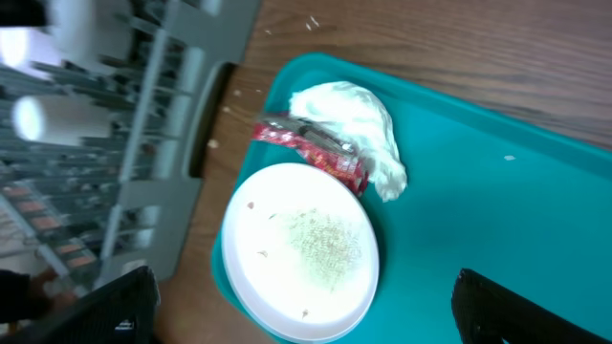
From where the picture was taken, the spot at column 18, row 26 is about forty-one centimetres away.
Going straight from the spot at column 587, row 200 to the spot at column 173, row 269 covers forty-six centimetres.
From where the picture was taken, the spot at column 173, row 269 is about forty-three centimetres away.
The front-to-back separation from the spot at column 587, row 200 back to the spot at column 459, row 55 is four centimetres.
In terms of distance to the camera, between the spot at column 185, row 294 and the spot at column 521, row 216 the larger belongs to the spot at column 185, row 294.
